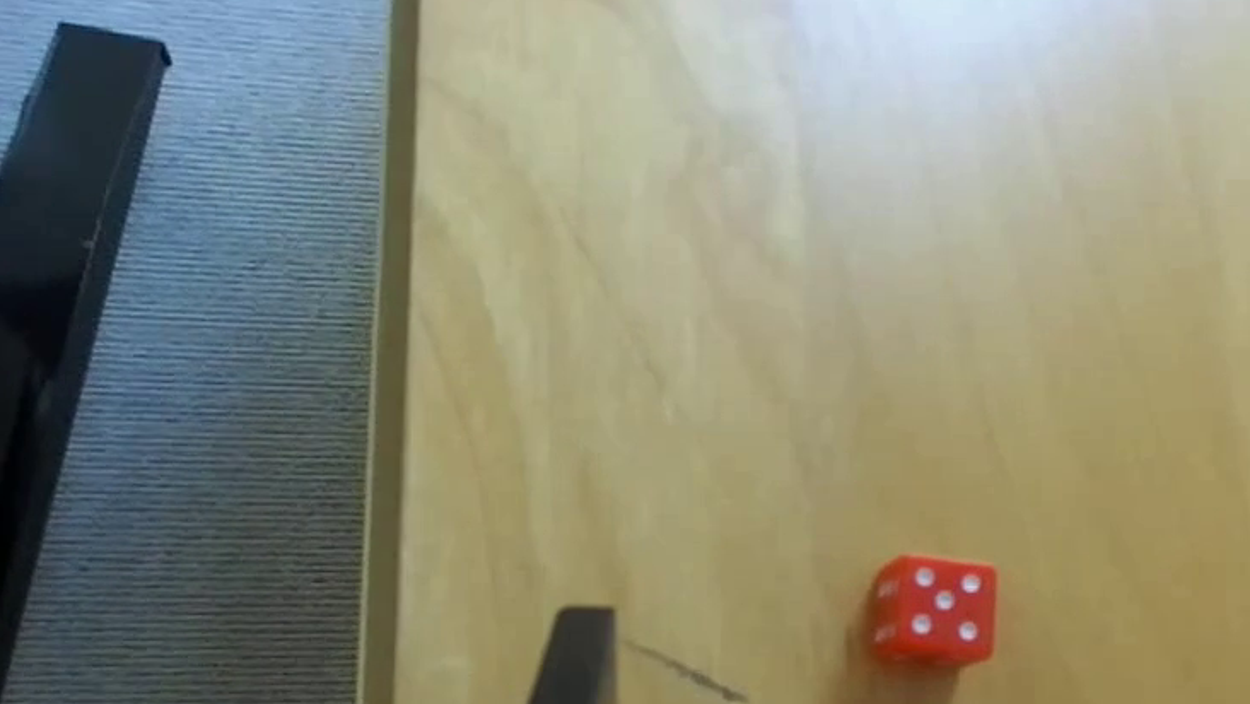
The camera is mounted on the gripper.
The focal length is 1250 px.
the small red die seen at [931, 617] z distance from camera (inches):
7.7
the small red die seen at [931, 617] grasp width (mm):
20
